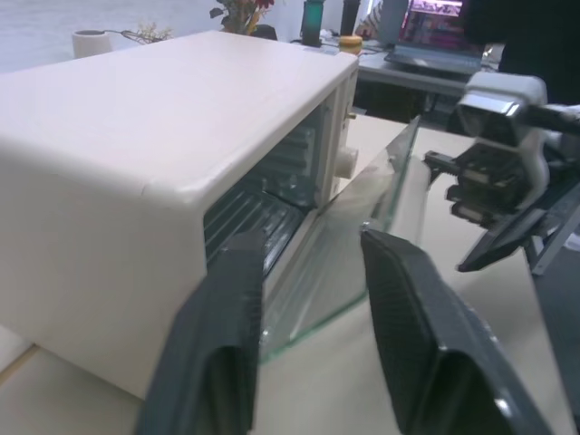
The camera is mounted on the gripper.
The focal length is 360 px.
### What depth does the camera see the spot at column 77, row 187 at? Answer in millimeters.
133 millimeters

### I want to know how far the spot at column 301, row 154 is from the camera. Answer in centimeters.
37.7 centimeters

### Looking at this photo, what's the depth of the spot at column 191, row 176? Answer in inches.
5.2 inches

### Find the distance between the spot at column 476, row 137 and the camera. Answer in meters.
0.252 meters

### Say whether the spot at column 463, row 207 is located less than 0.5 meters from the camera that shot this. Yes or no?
yes

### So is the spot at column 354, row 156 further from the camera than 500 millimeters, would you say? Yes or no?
no

